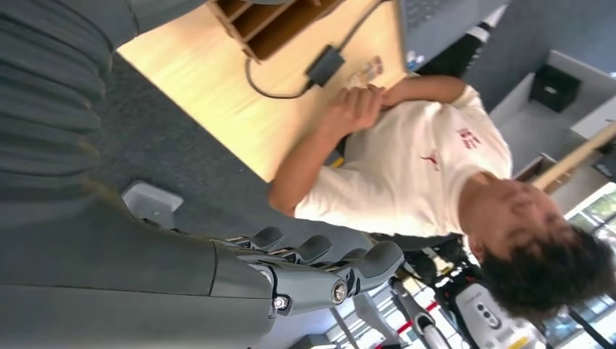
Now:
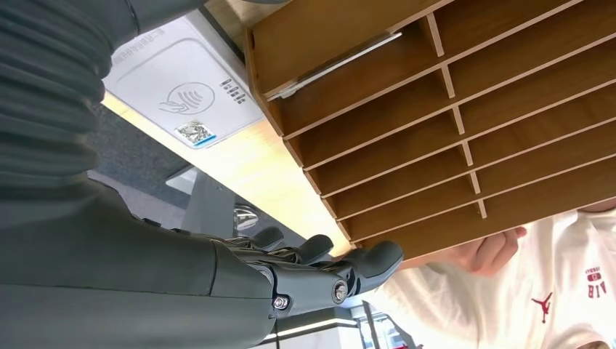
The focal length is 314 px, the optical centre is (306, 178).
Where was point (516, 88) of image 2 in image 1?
out of view
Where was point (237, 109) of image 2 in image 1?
out of view
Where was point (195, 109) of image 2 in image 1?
out of view
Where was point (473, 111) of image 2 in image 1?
out of view
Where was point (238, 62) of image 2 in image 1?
out of view
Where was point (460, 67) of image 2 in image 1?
out of view
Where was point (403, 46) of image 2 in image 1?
out of view
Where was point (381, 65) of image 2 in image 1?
out of view
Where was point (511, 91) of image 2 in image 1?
out of view
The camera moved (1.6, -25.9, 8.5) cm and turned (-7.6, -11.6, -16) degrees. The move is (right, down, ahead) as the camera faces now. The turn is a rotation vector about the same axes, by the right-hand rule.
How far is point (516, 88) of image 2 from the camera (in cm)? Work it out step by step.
Same point in image 1: out of view, so can't triangulate
Depth: about 18.1 cm
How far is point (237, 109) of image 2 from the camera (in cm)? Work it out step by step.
Same point in image 1: out of view, so can't triangulate
Depth: about 22.9 cm
